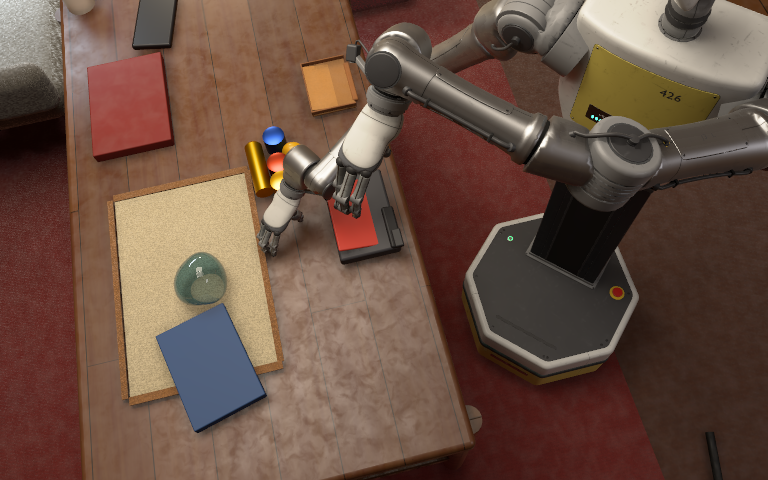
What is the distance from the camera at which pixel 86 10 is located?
2.155m

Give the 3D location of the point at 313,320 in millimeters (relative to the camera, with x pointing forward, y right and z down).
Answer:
(1702, -175, 200)

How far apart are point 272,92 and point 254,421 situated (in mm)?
944

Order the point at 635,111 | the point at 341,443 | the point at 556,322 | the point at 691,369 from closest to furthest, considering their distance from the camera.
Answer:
the point at 635,111, the point at 341,443, the point at 556,322, the point at 691,369

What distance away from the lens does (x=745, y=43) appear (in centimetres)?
108.6

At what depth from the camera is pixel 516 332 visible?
7.243 ft

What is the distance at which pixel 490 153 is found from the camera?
2774 mm

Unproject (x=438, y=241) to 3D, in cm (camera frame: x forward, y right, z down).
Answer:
(261.9, 20.8, 0.6)

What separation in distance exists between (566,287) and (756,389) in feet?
2.507

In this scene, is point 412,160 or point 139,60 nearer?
point 139,60

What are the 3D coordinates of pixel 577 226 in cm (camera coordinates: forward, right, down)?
(200.4, 56.5, -3.9)

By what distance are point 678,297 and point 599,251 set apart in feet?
2.092

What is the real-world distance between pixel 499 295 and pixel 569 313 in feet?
0.758

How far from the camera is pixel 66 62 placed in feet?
6.828

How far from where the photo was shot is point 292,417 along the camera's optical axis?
5.263 ft

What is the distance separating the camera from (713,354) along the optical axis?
240.3 centimetres

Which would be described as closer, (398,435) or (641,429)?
(398,435)

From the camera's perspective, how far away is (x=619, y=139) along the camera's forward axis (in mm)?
894

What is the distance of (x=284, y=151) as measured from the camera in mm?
1860

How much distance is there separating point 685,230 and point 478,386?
1008mm

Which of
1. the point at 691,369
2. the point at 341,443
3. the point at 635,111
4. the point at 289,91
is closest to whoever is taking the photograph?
the point at 635,111

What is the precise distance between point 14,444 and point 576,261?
199.8 cm
